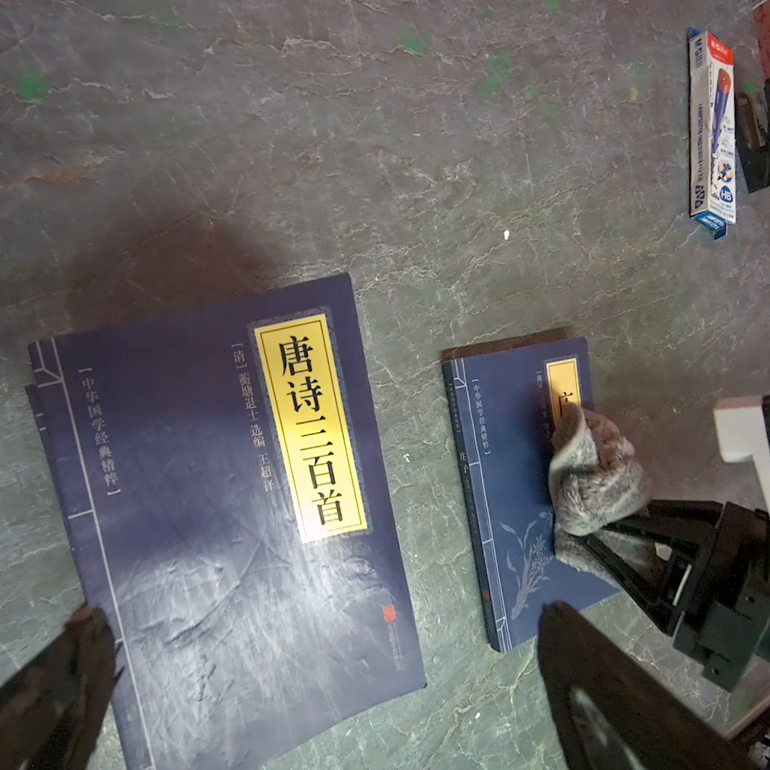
Straight-line distance, gripper fingertips to the blue book at (509,527) in centimeters? Just the number.
24.0
Please report the left/right offset of the fluffy grey cloth at (595,480) from the gripper. Measure in centimeters. Just the number. Positive means right.
17.3
